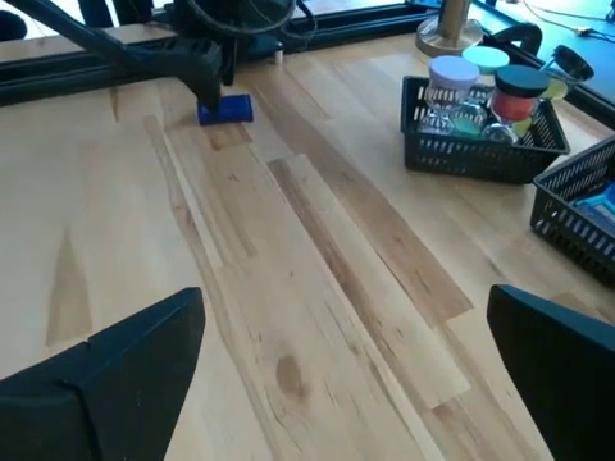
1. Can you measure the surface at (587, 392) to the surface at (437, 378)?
225 millimeters.
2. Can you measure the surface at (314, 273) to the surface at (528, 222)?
212 millimeters.
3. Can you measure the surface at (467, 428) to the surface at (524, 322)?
208 millimeters.
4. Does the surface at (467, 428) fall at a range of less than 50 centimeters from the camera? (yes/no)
Yes.
